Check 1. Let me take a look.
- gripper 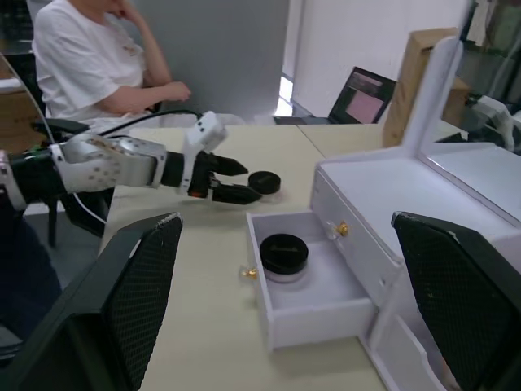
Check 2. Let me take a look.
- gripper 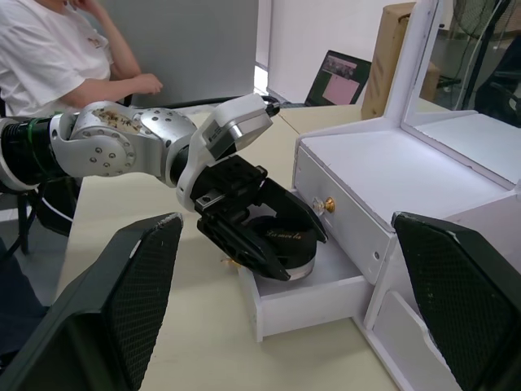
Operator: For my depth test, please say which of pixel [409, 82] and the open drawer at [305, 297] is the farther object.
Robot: pixel [409, 82]
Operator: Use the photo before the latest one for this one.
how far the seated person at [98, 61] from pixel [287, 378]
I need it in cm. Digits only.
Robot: 112.5
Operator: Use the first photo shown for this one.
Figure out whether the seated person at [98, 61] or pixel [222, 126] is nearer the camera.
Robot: pixel [222, 126]
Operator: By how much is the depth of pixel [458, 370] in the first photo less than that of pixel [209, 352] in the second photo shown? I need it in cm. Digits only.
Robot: 19.0
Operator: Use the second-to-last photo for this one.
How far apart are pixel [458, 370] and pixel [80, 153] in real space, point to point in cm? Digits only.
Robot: 40.3
